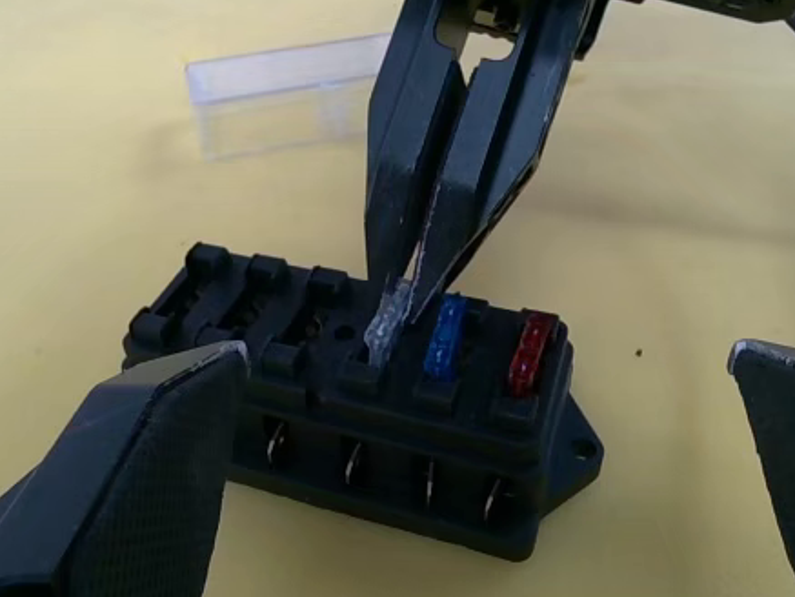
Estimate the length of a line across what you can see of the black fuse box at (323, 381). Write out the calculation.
Actual size ~ 10.2 cm
Endpoints: (130, 327), (601, 459)
Apparent size = sqrt((601 - 130)**2 + (459 - 327)**2) = 489 px
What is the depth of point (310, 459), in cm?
14.8
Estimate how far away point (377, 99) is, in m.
0.152
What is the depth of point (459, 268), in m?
0.152
